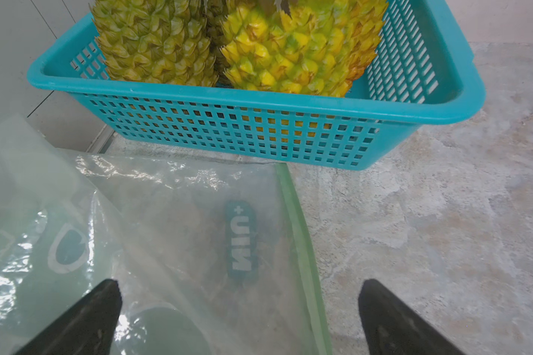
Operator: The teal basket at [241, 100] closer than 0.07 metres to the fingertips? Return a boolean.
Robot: false
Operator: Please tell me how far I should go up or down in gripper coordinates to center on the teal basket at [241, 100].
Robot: up: 0.038 metres
